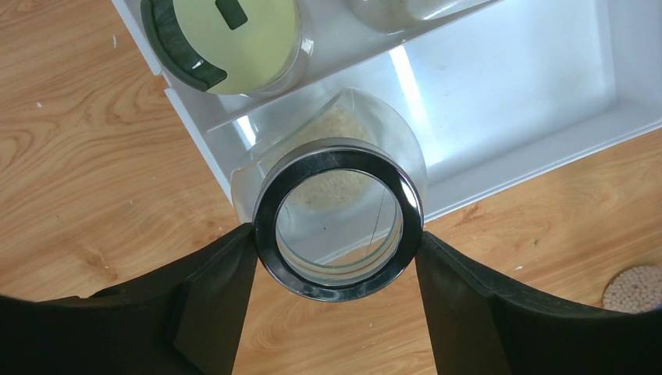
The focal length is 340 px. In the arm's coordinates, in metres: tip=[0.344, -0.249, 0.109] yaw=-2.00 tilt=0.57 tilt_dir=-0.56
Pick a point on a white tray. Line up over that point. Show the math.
White tray: at (520, 83)
Spot straight below the gripper: (326, 176)
Offset right in the image ≈ 0.131 m
Offset up in the image ≈ 0.065 m
Image right, in the arm's axes = (cos(yaw), sin(yaw)) = (cos(-2.00), sin(-2.00)) = (-0.416, -0.909)
Image up, in the arm's axes = (-sin(yaw), cos(yaw)) = (0.909, -0.416)
Move = offset right × image right + offset up × image up = 0.131 × (-0.416, -0.909) + 0.065 × (0.909, -0.416) = (0.005, -0.146) m
Goal = tip + move = (0.344, -0.249) + (0.005, -0.146) = (0.349, -0.395) m
Distance to move = √(0.005² + (-0.146)²) = 0.146 m
Lined up before moving (within 0.02 m)? 0.146 ≥ 0.02, so no
